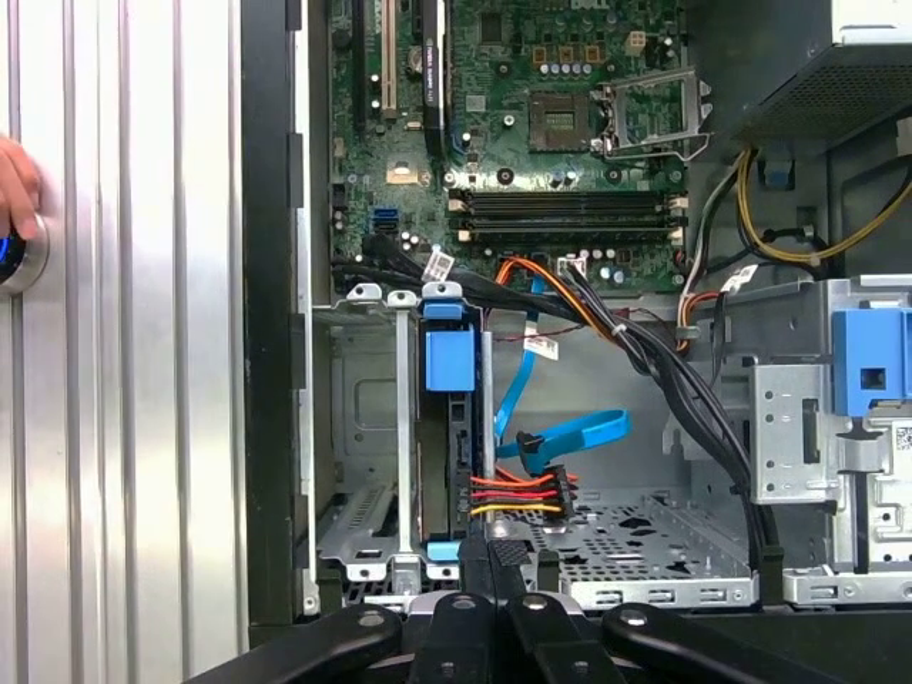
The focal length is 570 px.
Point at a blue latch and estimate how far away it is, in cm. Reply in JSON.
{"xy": [872, 338], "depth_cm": 23.6}
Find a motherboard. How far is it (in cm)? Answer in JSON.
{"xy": [505, 127], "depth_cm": 39.1}
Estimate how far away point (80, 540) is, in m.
0.406
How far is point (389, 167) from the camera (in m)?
0.390
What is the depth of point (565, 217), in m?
0.383
